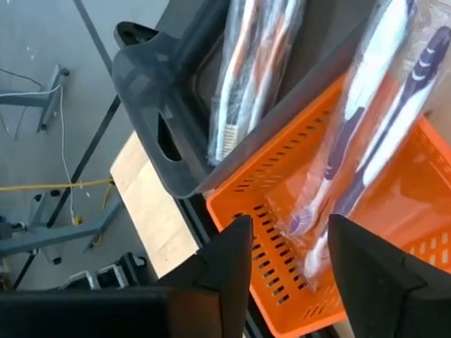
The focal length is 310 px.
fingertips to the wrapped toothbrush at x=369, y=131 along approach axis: 5.6 cm.
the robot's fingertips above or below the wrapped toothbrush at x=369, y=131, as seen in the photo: Below.
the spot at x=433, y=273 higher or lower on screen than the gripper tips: Lower.
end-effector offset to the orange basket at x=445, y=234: Right: 9.8 cm, down: 3.8 cm and forward: 5.6 cm.
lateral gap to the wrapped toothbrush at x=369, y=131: Right: 4.6 cm.
